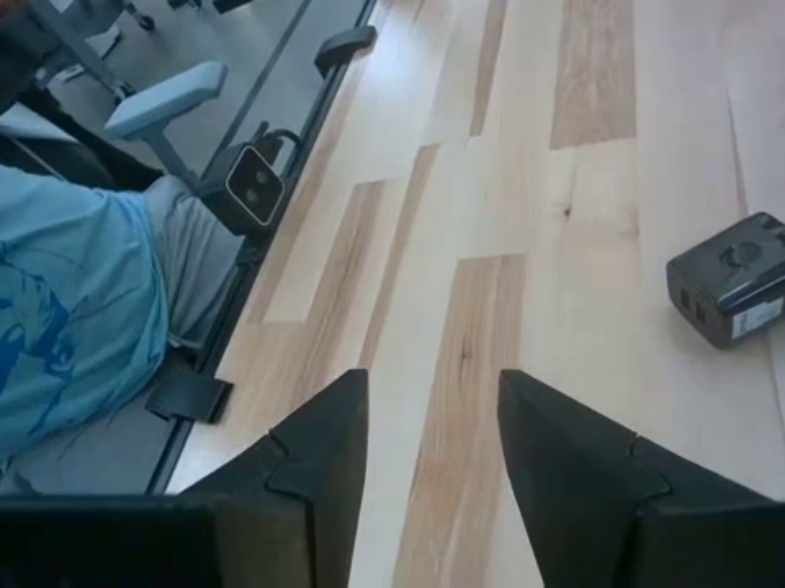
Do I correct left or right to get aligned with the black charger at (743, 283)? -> Right!
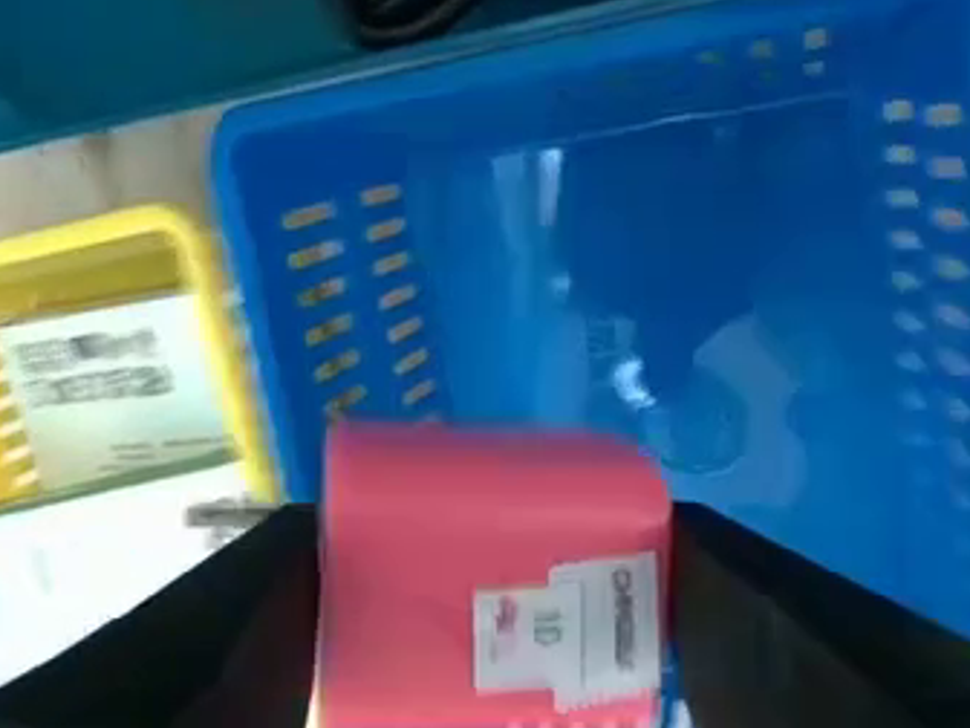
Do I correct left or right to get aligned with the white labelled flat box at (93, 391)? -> Left!
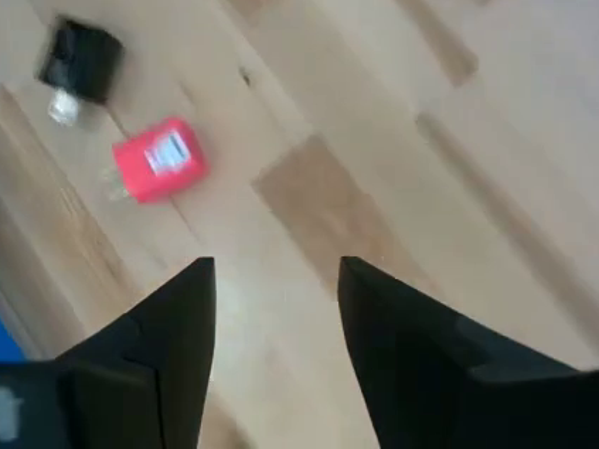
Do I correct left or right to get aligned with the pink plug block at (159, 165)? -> Left!
